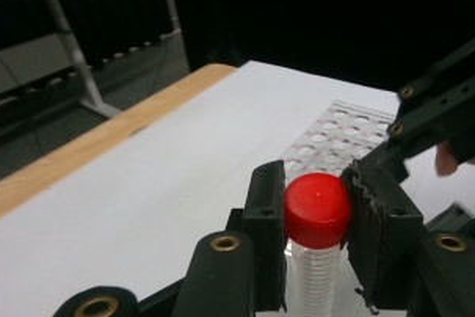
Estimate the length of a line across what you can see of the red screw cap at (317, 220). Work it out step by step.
Actual size ~ 2.1 cm
Edges: (317, 173), (317, 248)
Apparent size = 248 - 173 = 75 px
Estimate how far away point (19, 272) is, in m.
0.303
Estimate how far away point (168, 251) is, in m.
0.316
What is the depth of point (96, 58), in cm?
208.0
